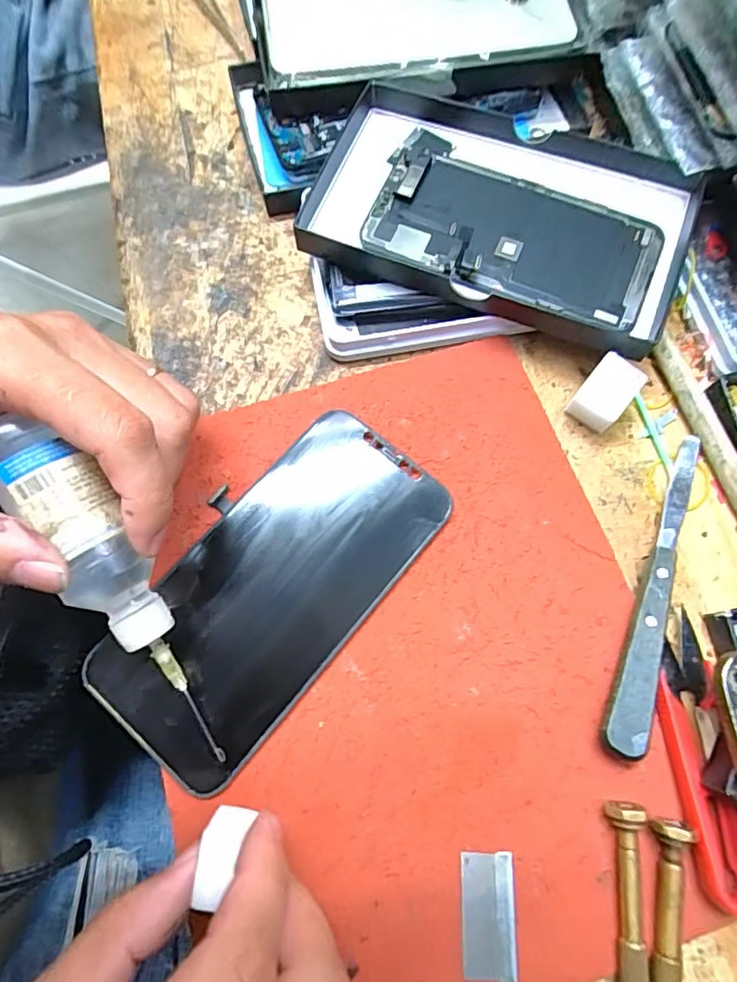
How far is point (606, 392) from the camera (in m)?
0.238
